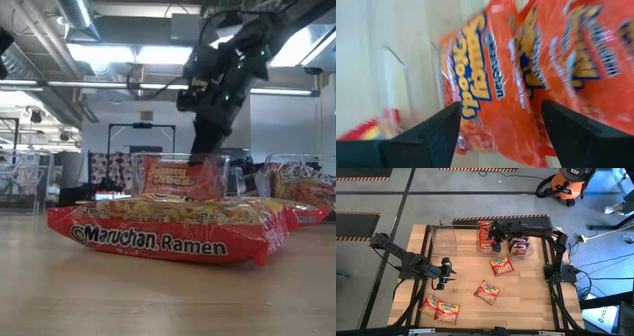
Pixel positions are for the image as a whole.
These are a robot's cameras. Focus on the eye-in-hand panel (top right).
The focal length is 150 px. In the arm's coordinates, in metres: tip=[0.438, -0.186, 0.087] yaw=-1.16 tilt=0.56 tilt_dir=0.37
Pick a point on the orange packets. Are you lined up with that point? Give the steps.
Orange packets: pixel (494, 88)
Going straight down, the gripper lands at: (498, 109)
Error right in the picture ≈ -0.003 m
Error up in the picture ≈ 0.015 m
Picture right, in the arm's axes = (cos(yaw), sin(yaw)) = (cos(-1.16), sin(-1.16)) = (0.399, -0.917)
Picture up, in the arm's axes = (-sin(yaw), cos(yaw)) = (0.917, 0.399)
Move = error right × picture right + error up × picture up = -0.003 × (0.399, -0.917) + 0.015 × (0.917, 0.399) = (0.013, 0.009) m
Target = tip + move = (0.438, -0.186) + (0.013, 0.009) = (0.451, -0.177) m
Distance to move = √(0.013² + 0.009²) = 0.016 m
Lined up (within 0.02 m)? 0.016 < 0.02, so yes
